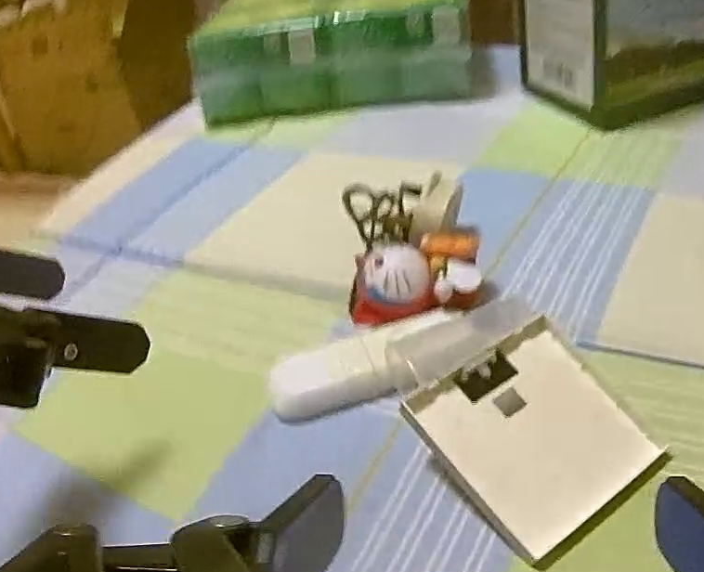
What is the depth value of the surface at <545, 422>? Give it in inches.
11.6

Is the surface at <212, 3> further away from the camera than the surface at <615, 349>? Yes or no?
yes

Of the surface at <366, 220> and the surface at <421, 503>, which one is farther from the camera?
surface at <366, 220>

the depth at the surface at <241, 253>? Give it in inches.
19.1

